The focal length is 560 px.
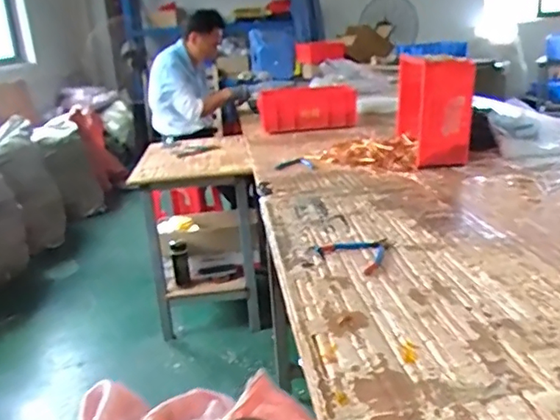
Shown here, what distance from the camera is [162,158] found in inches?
97.13

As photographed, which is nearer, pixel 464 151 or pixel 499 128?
pixel 464 151

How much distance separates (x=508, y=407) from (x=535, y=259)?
433mm

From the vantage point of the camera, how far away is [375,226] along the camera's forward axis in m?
1.206

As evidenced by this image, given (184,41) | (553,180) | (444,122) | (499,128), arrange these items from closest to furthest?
1. (553,180)
2. (444,122)
3. (499,128)
4. (184,41)

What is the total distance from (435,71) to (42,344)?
6.454ft

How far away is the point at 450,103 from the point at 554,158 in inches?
14.08

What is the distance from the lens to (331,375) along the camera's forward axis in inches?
27.87

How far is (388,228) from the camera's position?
1192mm

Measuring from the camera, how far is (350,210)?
1.314 m

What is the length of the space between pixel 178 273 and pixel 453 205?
55.30 inches

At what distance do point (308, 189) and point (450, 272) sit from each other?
2.007 ft

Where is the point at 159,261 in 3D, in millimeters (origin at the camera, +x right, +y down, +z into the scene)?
(-504, 216, 2315)

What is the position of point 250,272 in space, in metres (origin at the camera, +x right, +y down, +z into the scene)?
(-0.127, 0.269, 2.373)

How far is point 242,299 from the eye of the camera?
2376 mm

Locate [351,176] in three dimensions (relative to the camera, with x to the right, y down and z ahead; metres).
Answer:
(0.210, -0.098, 1.628)

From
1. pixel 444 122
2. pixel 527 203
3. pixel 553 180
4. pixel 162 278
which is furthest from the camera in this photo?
pixel 162 278

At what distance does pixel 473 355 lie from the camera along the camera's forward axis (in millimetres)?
725

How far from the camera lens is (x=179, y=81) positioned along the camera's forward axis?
2.866 metres

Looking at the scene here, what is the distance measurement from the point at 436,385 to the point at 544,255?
456mm

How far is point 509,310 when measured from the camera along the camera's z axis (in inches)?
32.47

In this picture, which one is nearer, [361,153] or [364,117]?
[361,153]

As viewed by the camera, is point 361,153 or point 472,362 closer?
point 472,362
